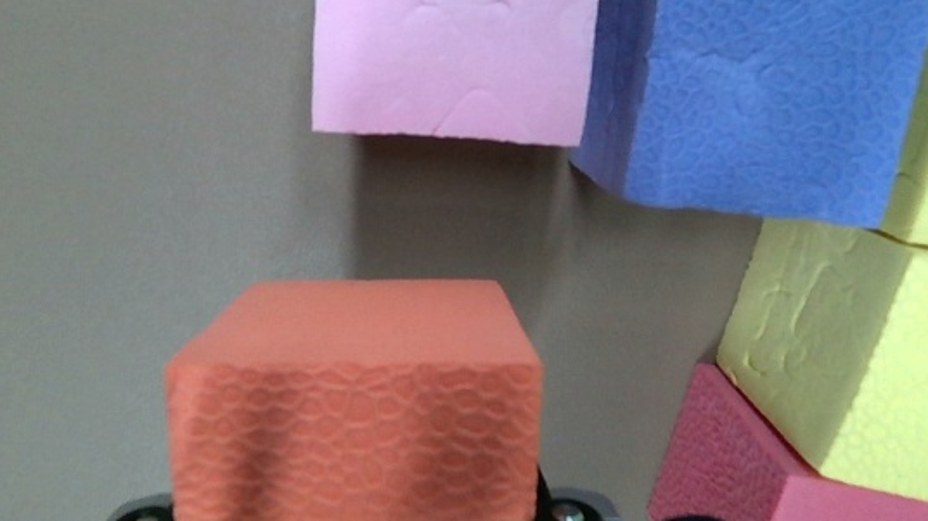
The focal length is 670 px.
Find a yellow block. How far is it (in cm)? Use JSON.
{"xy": [847, 331], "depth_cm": 16.0}
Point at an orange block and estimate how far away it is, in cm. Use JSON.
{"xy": [354, 421], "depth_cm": 10.1}
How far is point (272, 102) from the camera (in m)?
0.20
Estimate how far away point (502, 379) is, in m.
0.10
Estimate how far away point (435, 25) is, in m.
0.14
